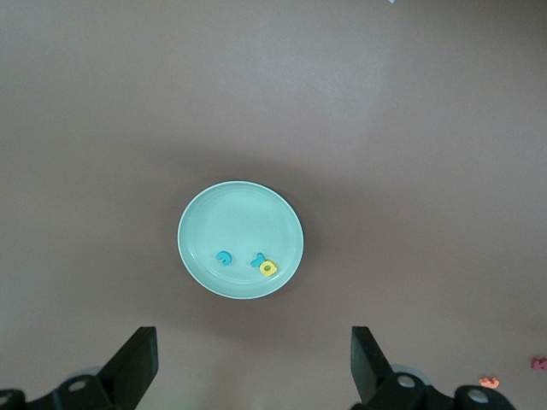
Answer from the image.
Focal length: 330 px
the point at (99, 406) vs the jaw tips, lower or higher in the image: lower
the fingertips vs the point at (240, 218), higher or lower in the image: lower
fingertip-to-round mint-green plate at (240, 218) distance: 0.374 metres
